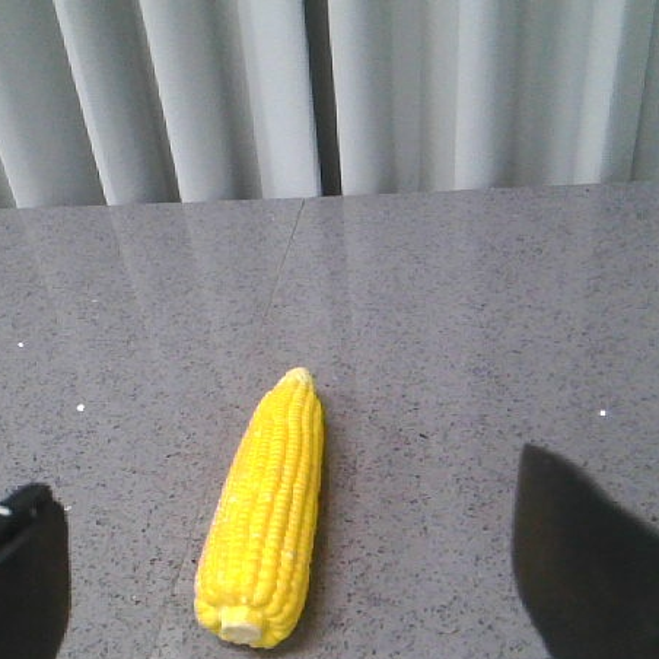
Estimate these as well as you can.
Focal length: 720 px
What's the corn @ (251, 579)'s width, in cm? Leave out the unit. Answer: 5
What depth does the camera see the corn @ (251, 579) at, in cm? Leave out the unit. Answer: 31
